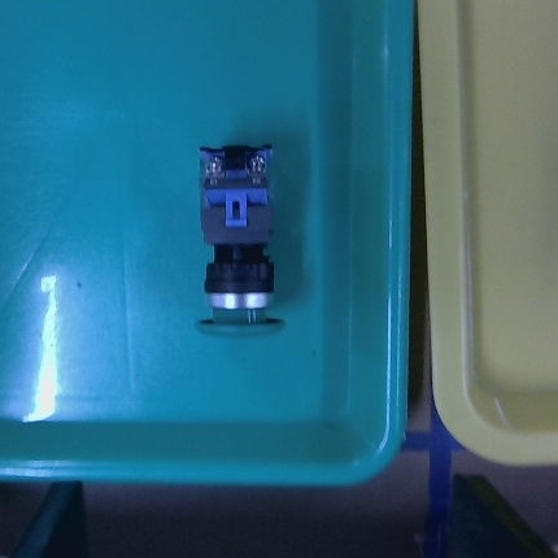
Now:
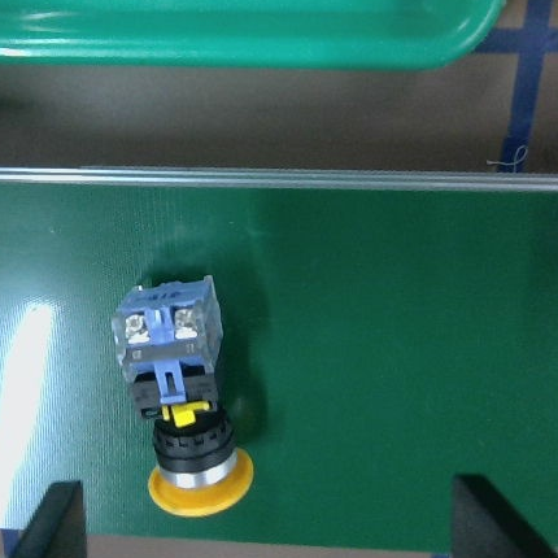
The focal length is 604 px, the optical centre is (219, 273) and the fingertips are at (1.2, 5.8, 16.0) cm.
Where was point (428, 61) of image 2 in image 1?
[342, 482]
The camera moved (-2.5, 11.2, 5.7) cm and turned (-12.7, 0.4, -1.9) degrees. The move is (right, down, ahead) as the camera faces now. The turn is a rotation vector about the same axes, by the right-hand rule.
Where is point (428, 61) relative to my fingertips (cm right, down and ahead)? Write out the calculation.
Same point in image 1: (342, 482)
Lens distortion: small
With the camera's turn undone = (342, 482) rotated by (12.7, -0.4, 1.9) degrees = (327, 344)
Disparity in y = 344 - 61 = 283 px
Pixels from centre = 344 - 273 = 71 px
Depth = (focal length * move down - pixels from centre * move ahead) / disparity = (604 * 11.2 - 71 * 5.7) / 283 = (6764.8 - 404.7) / 283 = 6360.1 / 283 = 22.5 cm
Right of the camera = (x - centre x) * depth / focal length = (428 - 219) * 22.5 / 604 = 7.8 cm
Down from the camera = (y - centre y) * depth / focal length = (61 - 273) * 22.5 / 604 = -7.9 cm
From the fingertips = (right, down, depth) - fingertips = (7.8, -7.9, 22.5) - (1.2, 5.8, 16.0) = (6.6, -13.7, 6.5) cm
Between the fingers? no
